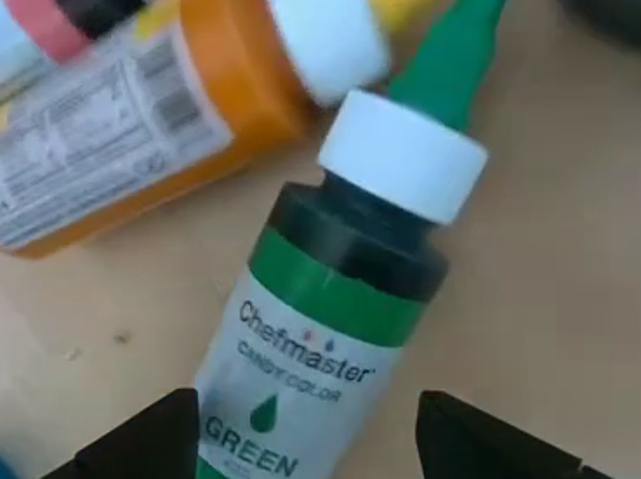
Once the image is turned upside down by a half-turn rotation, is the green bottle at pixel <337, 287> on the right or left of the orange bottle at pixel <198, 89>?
left
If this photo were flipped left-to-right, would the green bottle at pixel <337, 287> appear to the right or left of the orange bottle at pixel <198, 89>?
left
